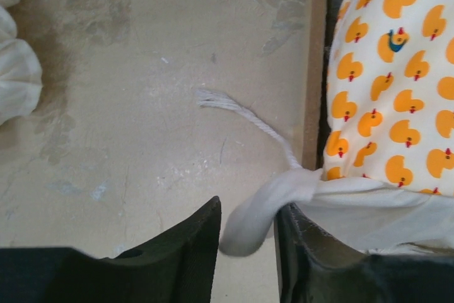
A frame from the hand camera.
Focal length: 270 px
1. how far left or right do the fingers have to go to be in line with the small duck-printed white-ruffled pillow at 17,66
Estimate: 0.227 meters left.
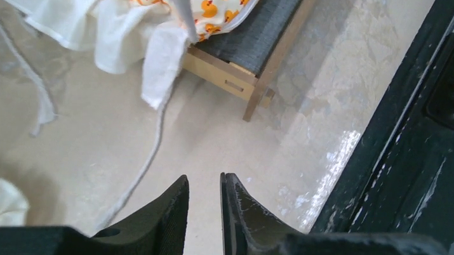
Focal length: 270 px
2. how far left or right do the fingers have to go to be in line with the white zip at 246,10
Estimate: 0.030 meters right.
